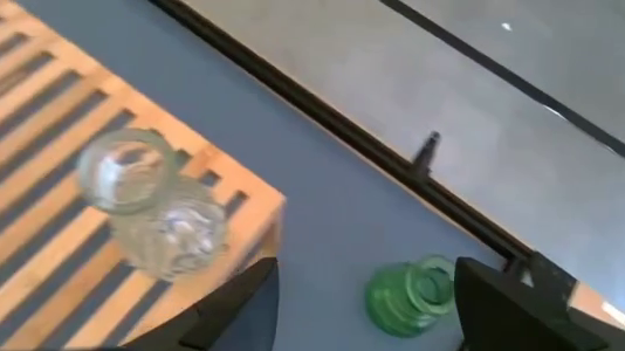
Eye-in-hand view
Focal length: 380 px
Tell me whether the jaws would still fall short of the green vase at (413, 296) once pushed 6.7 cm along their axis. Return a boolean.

True

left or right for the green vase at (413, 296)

Right.

